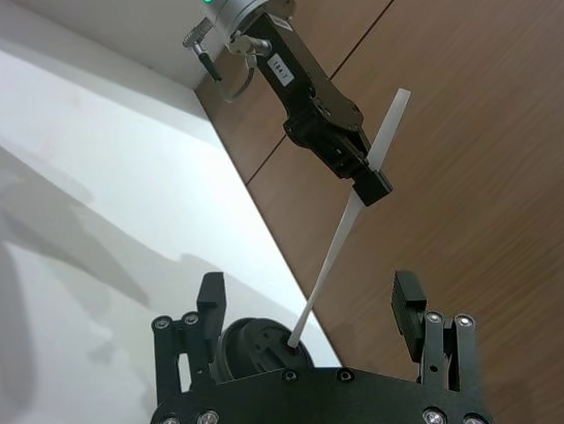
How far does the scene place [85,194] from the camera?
468 millimetres

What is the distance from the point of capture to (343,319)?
575 mm

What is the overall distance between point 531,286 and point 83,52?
0.785 meters

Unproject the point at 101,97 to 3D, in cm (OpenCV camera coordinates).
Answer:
(-29.4, -18.7, 65.7)

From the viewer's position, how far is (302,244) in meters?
0.660

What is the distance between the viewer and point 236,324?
0.331m

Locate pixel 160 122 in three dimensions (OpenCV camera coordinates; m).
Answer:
(-0.221, -0.163, 0.737)

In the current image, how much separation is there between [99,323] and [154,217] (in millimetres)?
188

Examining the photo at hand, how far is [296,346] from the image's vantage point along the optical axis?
345mm

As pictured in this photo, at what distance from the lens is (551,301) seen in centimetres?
40.1

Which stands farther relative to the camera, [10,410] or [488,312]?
[488,312]

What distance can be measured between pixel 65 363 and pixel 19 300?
6.4cm

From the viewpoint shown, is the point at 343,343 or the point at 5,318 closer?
the point at 5,318

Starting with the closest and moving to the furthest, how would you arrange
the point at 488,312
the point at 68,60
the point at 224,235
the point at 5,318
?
the point at 5,318
the point at 488,312
the point at 224,235
the point at 68,60

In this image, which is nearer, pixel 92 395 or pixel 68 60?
pixel 92 395

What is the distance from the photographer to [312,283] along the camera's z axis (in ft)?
2.066

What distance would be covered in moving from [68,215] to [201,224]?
7.76 inches

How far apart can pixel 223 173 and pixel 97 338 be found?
1.494 ft

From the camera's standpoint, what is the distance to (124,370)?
0.349 metres

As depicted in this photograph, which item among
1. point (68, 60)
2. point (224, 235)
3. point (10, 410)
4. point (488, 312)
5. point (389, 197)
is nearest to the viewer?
point (10, 410)

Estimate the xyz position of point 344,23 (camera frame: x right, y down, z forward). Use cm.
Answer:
(10.3, -31.1, 66.0)

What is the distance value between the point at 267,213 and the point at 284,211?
0.149 ft

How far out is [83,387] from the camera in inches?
12.40
